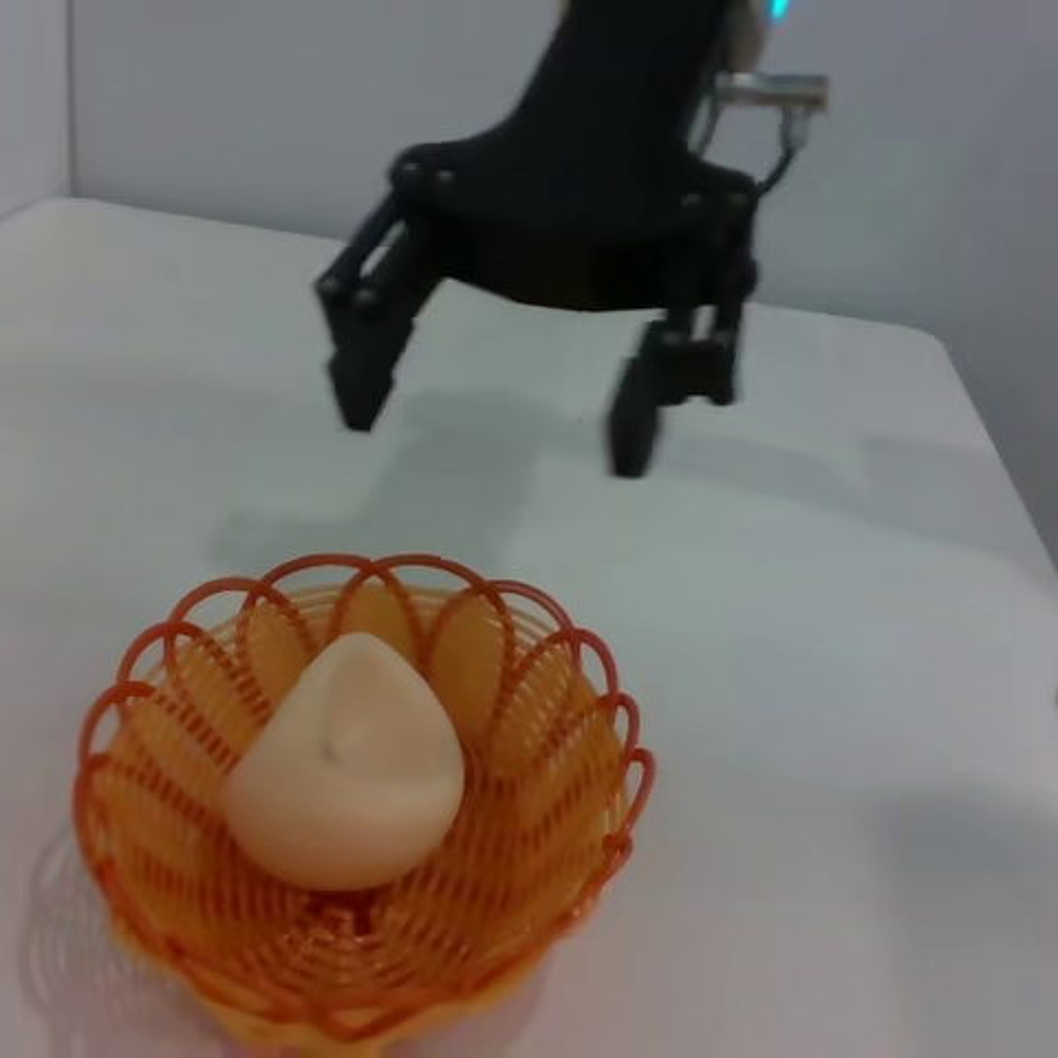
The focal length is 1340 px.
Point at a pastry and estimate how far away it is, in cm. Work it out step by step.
Location: (349, 765)
Edge pixels: (272, 718), (440, 842)
Apparent span = sqrt((440 - 272)**2 + (842 - 718)**2) = 209 px
Physical span ~ 5.0 cm
Distance from the camera = focal length * physical span / apparent span = 1340 * 5.0 / 209 = 32.1 cm
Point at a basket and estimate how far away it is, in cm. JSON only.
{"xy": [514, 686], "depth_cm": 39.4}
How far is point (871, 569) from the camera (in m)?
0.550
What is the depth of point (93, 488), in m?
0.540
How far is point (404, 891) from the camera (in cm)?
32.8
